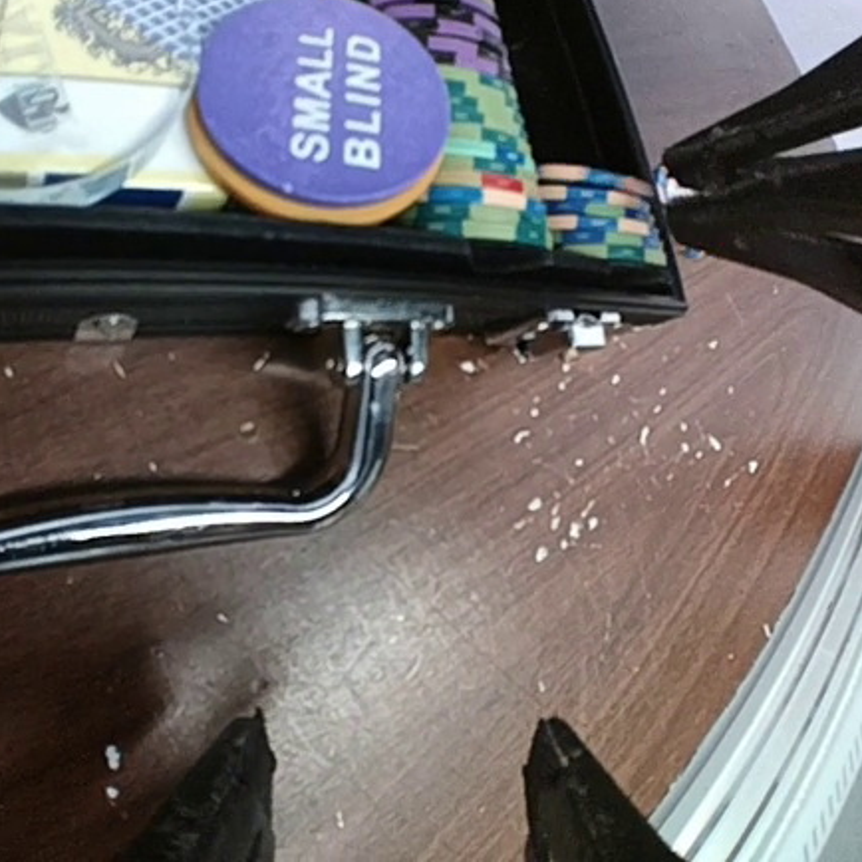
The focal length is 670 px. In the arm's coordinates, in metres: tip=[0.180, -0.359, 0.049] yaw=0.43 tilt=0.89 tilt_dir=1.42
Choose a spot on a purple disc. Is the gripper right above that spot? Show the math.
Purple disc: pixel (320, 96)
Going straight down, the gripper lands at: (290, 710)
Offset right in the image ≈ -0.021 m (measured parallel to the ground, though from here the point appears right of the landing spot)
Offset up in the image ≈ 0.105 m
Image right, in the arm's axes = (cos(yaw), sin(yaw)) = (cos(0.43), sin(0.43)) = (0.909, 0.417)
Image up, in the arm's axes = (-sin(yaw), cos(yaw)) = (-0.417, 0.909)
Move = offset right × image right + offset up × image up = -0.021 × (0.909, 0.417) + 0.105 × (-0.417, 0.909) = (-0.063, 0.087) m
Goal = tip + move = (0.180, -0.359) + (-0.063, 0.087) = (0.117, -0.272) m
Length of the move = √((-0.063)² + 0.087²) = 0.107 m
Lined up (within 0.02 m)? 0.107 ≥ 0.02, so no
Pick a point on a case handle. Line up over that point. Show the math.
Case handle: pixel (140, 519)
Going straight down, the gripper lands at: (290, 710)
Offset right in the image ≈ -0.035 m
Offset up in the image ≈ 0.035 m
Image right, in the arm's axes = (cos(yaw), sin(yaw)) = (cos(0.43), sin(0.43)) = (0.909, 0.417)
Image up, in the arm's axes = (-sin(yaw), cos(yaw)) = (-0.417, 0.909)
Move = offset right × image right + offset up × image up = -0.035 × (0.909, 0.417) + 0.035 × (-0.417, 0.909) = (-0.046, 0.017) m
Goal = tip + move = (0.180, -0.359) + (-0.046, 0.017) = (0.134, -0.342) m
Length of the move = √((-0.046)² + 0.017²) = 0.049 m
Lined up before the move (within 0.02 m)? 0.049 ≥ 0.02, so no
